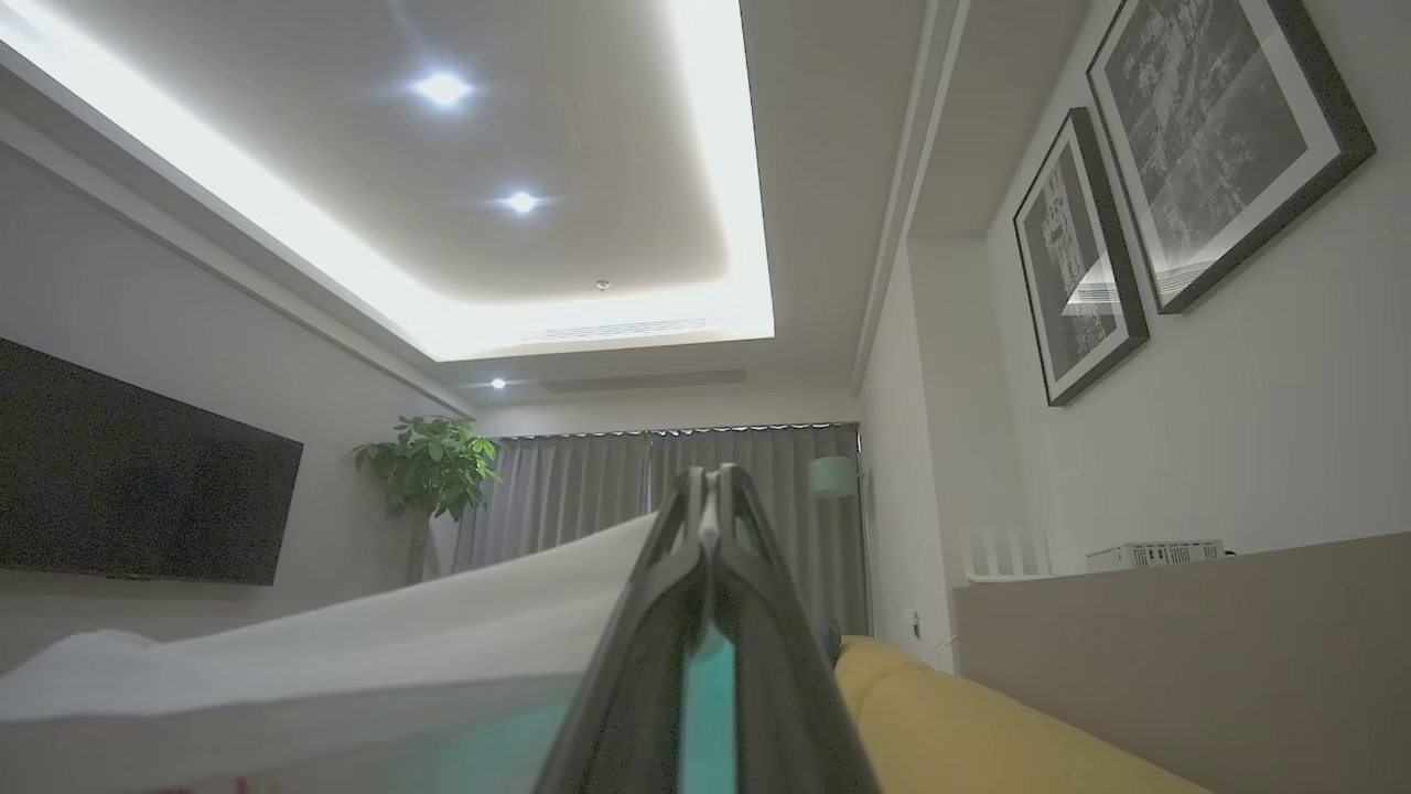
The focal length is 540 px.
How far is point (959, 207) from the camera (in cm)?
187.5
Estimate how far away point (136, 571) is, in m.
1.98
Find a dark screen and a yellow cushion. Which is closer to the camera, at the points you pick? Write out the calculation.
Dark screen: at (133, 486), depth ≈ 200.2 cm
Yellow cushion: at (992, 716), depth ≈ 79.2 cm
Depths: 79.2 < 200.2
Closer to the camera: yellow cushion
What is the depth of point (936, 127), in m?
1.57
